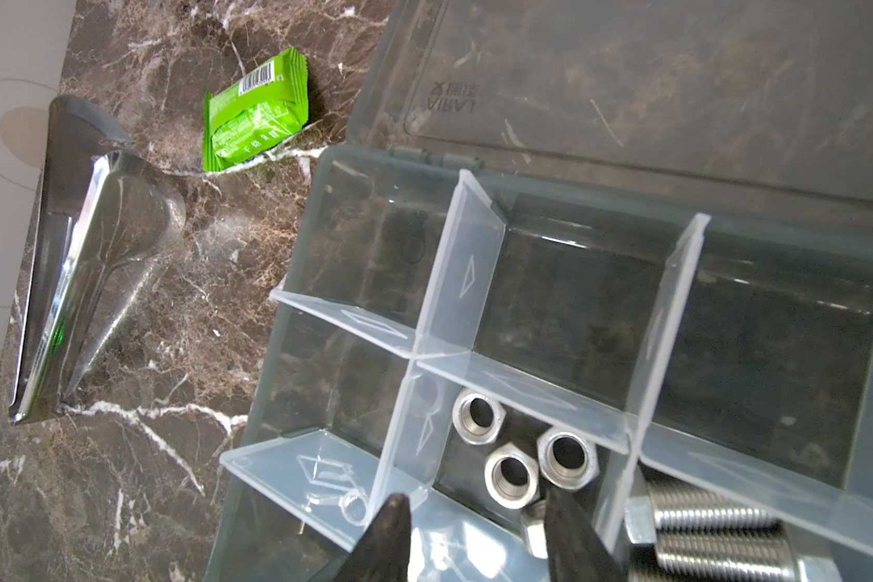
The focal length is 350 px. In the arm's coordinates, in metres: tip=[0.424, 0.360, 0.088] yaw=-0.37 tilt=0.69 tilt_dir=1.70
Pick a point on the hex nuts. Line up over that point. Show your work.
Hex nuts: at (512, 477)
Where the gripper would land: (527, 453)
Error right in the image ≈ -0.008 m
Error up in the image ≈ -0.012 m
Image right, in the arm's axes = (cos(yaw), sin(yaw)) = (cos(-0.37), sin(-0.37)) = (0.932, -0.362)
Image up, in the arm's axes = (-sin(yaw), cos(yaw)) = (0.362, 0.932)
Move = error right * image right + error up * image up = -0.008 * (0.932, -0.362) + (-0.012) * (0.362, 0.932) = (-0.012, -0.008) m
New position = tip + move = (0.424, 0.360) + (-0.012, -0.008) = (0.412, 0.352) m
Length of the move = sqrt((-0.012)^2 + (-0.008)^2) = 0.014 m
Lined up to begin with (within 0.02 m)? 0.014 < 0.02, so yes
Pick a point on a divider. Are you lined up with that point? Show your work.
Divider: at (466, 270)
Where the gripper would land: (527, 453)
Error right in the image ≈ -0.017 m
Error up in the image ≈ 0.071 m
Image right, in the arm's axes = (cos(yaw), sin(yaw)) = (cos(-0.37), sin(-0.37)) = (0.932, -0.362)
Image up, in the arm's axes = (-sin(yaw), cos(yaw)) = (0.362, 0.932)
Move = error right * image right + error up * image up = -0.017 * (0.932, -0.362) + 0.071 * (0.362, 0.932) = (0.010, 0.072) m
New position = tip + move = (0.424, 0.360) + (0.010, 0.072) = (0.434, 0.432) m
Length of the move = sqrt(0.010^2 + 0.072^2) = 0.073 m
Lined up (within 0.02 m)? 0.073 >= 0.02, so no
